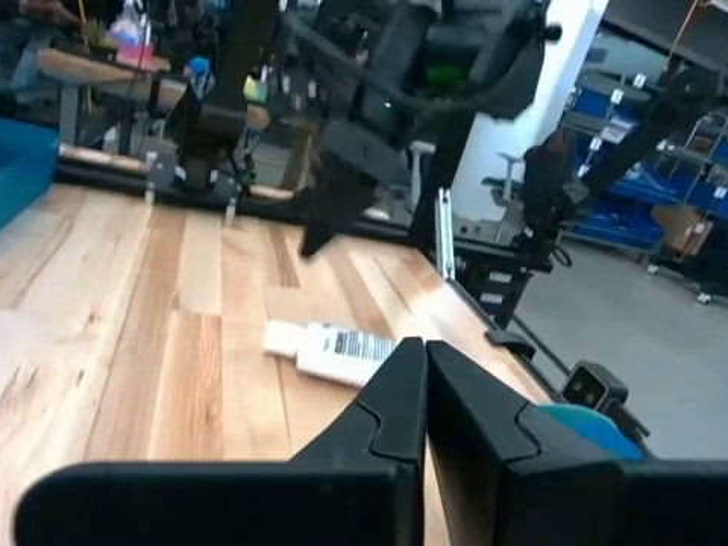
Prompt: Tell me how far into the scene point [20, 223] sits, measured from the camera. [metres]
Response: 0.524 metres.

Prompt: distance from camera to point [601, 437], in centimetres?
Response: 32.4 centimetres.

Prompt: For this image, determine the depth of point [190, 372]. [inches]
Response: 15.1 inches.

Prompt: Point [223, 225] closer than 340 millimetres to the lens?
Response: No.

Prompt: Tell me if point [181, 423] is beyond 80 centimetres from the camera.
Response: No.

